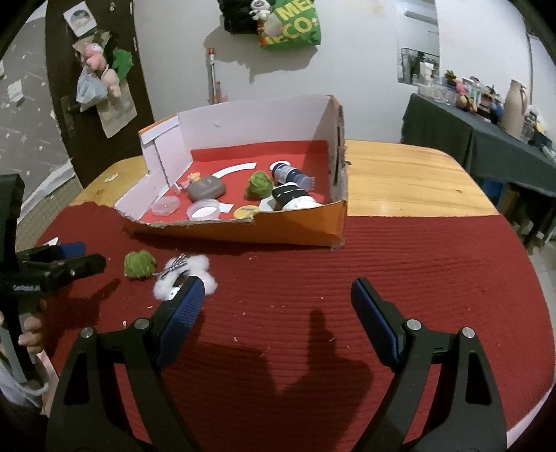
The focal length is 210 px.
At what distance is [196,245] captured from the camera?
0.738ft

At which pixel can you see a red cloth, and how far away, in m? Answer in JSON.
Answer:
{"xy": [400, 264], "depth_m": 0.175}

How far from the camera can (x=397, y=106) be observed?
101.9cm

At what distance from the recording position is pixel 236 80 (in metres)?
1.12

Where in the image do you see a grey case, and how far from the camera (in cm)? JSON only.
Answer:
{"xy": [206, 187], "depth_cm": 27.6}

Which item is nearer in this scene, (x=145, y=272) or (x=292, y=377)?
(x=292, y=377)

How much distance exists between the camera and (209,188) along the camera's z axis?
0.898 ft

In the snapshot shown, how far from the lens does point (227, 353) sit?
135 millimetres

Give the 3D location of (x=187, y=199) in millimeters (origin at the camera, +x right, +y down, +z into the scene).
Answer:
(-131, -36, 295)

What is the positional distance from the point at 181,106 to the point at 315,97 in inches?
56.51

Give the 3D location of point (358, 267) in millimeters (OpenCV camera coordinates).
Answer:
(73, 39, 181)

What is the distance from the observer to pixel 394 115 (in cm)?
106.6

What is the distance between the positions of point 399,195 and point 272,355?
0.25 m

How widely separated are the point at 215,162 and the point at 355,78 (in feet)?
3.61

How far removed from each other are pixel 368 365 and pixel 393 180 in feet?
0.86

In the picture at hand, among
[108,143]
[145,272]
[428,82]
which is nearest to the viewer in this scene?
[145,272]

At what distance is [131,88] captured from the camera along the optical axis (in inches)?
41.74

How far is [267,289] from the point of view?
0.575ft

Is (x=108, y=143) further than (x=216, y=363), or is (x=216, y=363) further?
(x=108, y=143)
